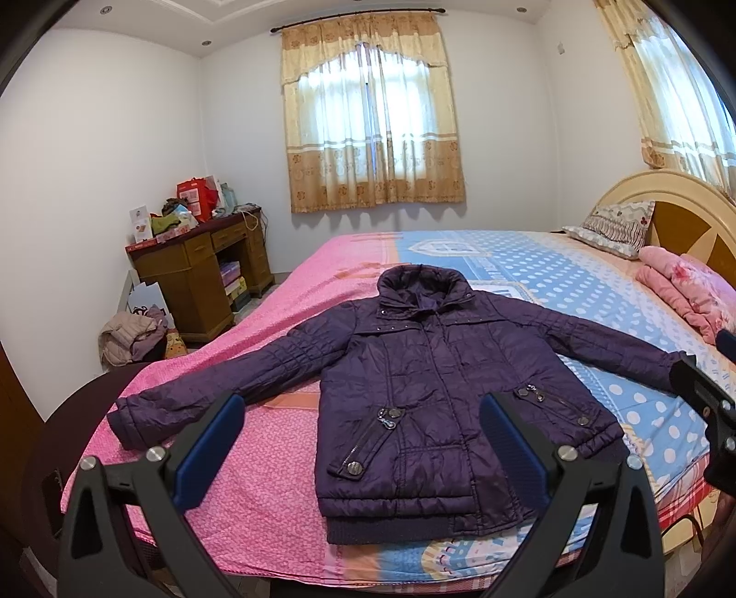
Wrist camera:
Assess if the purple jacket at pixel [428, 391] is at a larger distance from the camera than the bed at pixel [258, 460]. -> Yes
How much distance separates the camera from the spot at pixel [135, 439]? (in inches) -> 12.0
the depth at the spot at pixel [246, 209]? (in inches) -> 84.7
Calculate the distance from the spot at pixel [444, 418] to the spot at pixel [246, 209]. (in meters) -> 2.342
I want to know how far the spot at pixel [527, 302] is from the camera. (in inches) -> 24.2
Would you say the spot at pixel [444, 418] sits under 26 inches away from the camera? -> Yes
